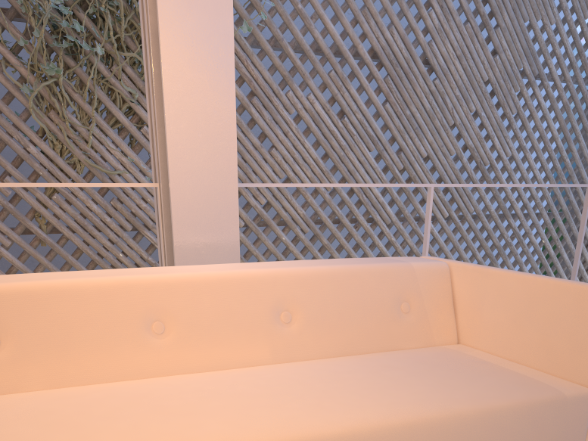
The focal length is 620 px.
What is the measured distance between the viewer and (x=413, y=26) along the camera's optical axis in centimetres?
366

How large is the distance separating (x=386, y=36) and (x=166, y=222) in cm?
239

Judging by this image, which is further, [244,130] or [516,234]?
[516,234]

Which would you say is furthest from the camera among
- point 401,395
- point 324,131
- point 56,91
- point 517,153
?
point 517,153

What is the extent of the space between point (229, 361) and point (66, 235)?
199cm

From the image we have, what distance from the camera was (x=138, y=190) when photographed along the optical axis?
9.72ft

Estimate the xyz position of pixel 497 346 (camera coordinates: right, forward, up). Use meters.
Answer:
(0.37, 1.11, -0.22)

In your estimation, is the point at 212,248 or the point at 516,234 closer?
the point at 212,248

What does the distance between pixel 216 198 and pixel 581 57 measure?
140 inches

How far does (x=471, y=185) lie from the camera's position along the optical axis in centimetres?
183

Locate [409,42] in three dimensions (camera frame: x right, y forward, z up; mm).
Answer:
(580, 3652, 826)

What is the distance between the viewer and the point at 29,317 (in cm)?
93

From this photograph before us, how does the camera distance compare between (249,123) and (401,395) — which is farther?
(249,123)

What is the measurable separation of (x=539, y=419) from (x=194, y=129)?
0.90 m

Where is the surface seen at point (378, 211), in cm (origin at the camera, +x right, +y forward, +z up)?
(46, 364, 4)

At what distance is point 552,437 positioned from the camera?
2.89 feet

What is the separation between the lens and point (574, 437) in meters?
0.90

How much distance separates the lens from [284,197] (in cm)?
335

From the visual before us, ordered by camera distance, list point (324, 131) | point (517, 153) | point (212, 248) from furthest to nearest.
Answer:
point (517, 153) → point (324, 131) → point (212, 248)

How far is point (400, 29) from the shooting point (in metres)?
3.62

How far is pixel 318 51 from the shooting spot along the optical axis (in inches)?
139

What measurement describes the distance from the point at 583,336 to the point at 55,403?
0.77 m

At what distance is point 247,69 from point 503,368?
2.45 m
